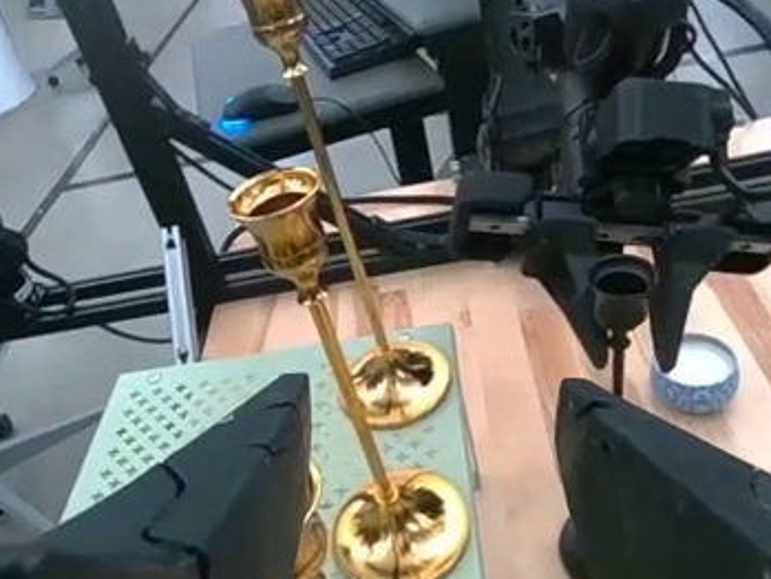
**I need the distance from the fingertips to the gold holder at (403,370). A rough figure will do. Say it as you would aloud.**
Thirty-one centimetres.

